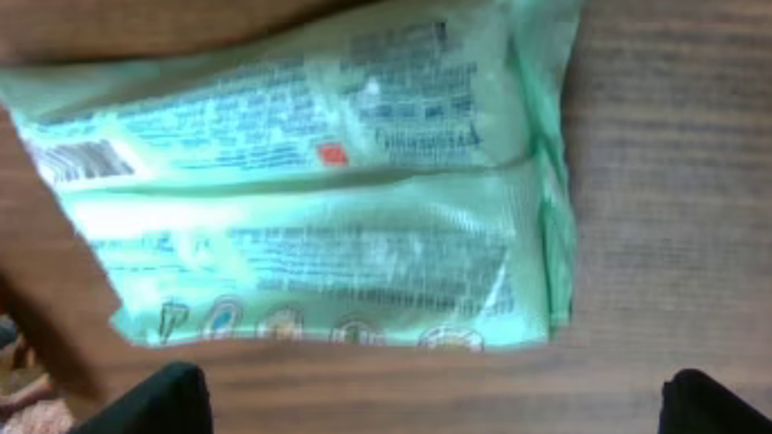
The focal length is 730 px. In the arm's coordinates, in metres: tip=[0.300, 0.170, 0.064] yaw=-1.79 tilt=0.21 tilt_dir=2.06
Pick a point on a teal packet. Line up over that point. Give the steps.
Teal packet: at (304, 181)
Spot straight below the gripper: (479, 213)
Gap right in the picture ~ -0.034 m
Gap up in the picture ~ -0.003 m
Picture right, in the arm's axes = (cos(yaw), sin(yaw)) = (cos(-1.79), sin(-1.79)) = (-0.217, -0.976)
Picture up, in the arm's axes = (-sin(yaw), cos(yaw)) = (0.976, -0.217)
Move = gap right * picture right + gap up * picture up = -0.034 * (-0.217, -0.976) + (-0.003) * (0.976, -0.217) = (0.004, 0.034) m
New position = tip + move = (0.300, 0.170) + (0.004, 0.034) = (0.304, 0.204) m
Distance to move = sqrt(0.004**2 + 0.034**2) = 0.034 m
Lined up before the move (within 0.02 m)? 0.034 >= 0.02, so no
